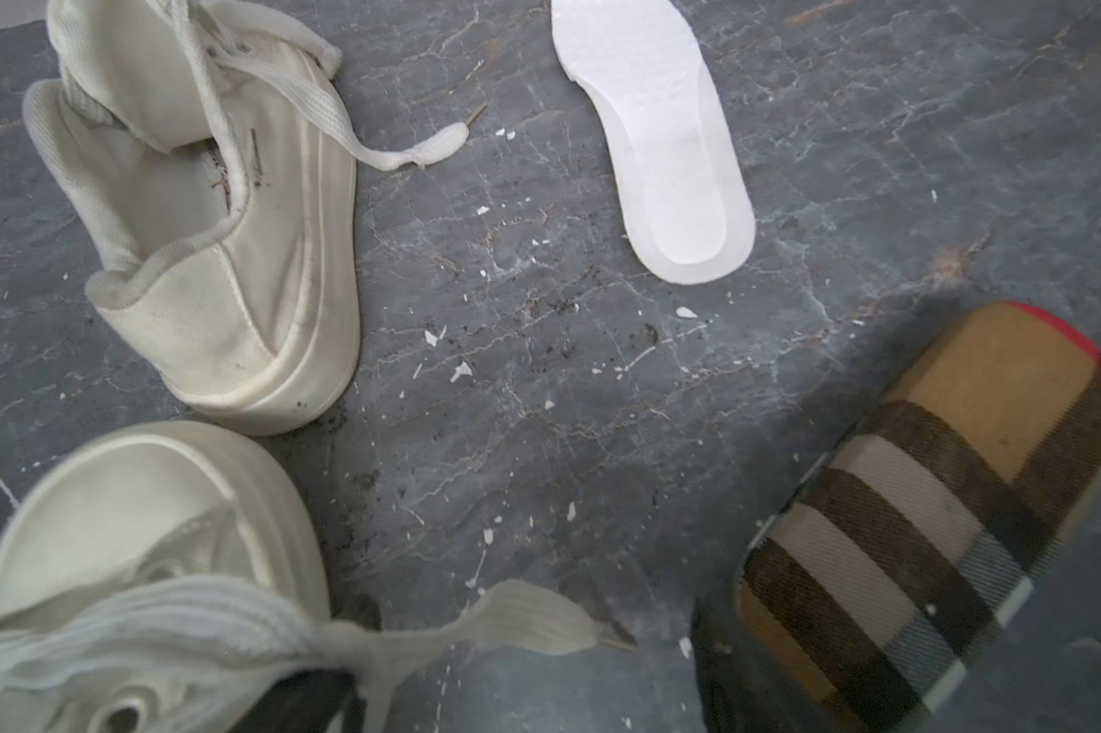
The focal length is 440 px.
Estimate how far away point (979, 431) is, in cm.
14.6
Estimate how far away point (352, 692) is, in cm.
7.5
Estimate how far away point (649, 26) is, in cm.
26.8
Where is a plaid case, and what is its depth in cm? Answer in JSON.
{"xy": [942, 514], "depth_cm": 13.9}
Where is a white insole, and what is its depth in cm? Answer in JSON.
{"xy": [671, 143], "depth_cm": 23.1}
